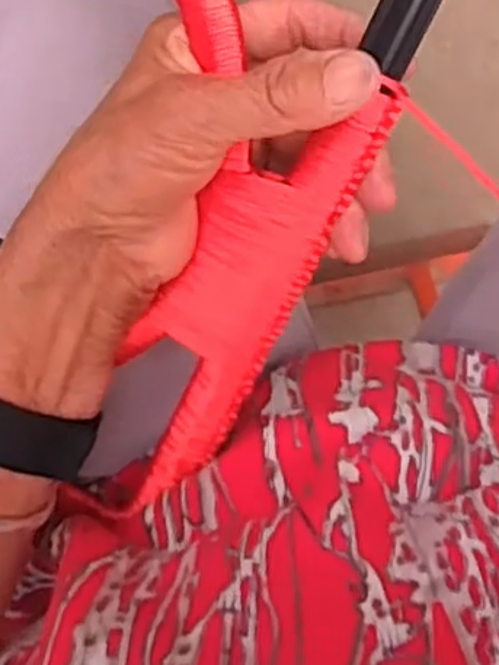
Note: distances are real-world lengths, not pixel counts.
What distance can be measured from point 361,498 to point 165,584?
0.077m

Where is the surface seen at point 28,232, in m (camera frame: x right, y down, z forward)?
(-0.074, -0.034, 0.283)

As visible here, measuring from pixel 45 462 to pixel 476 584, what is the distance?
143 mm

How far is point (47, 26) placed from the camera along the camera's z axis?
0.354m

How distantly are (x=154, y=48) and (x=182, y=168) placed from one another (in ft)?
0.157

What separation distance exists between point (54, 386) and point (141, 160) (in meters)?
0.090

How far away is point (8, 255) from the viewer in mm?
290

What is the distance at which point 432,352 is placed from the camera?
16.51 inches

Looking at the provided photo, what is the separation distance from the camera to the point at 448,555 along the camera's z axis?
0.985ft

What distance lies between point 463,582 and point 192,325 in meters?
0.124

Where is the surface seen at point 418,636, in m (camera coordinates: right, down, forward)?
(0.047, 0.083, 0.278)

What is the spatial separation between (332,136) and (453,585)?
0.141 m

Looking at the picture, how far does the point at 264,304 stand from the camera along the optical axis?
323 millimetres

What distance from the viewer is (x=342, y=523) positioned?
32.5 centimetres

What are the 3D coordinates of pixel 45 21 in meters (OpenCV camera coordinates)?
(-0.089, -0.135, 0.353)

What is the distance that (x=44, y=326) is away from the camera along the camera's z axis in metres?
0.296

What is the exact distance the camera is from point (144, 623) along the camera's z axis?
11.43 inches

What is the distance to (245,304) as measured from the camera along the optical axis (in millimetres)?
326
